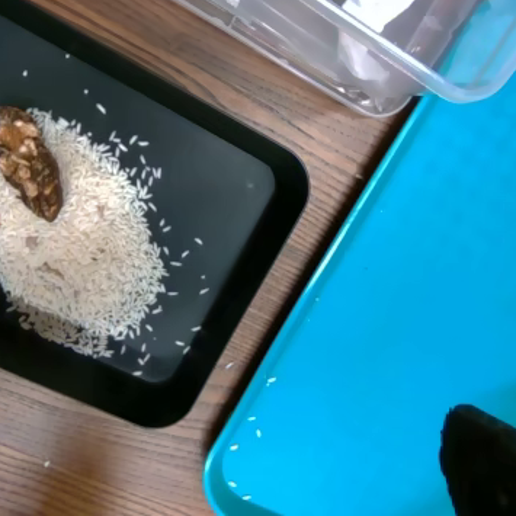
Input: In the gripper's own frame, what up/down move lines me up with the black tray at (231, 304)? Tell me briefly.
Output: Go 0.092 m down.
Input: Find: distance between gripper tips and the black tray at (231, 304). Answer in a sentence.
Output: From the fingertips, the distance to the black tray at (231, 304) comes to 0.214 m.
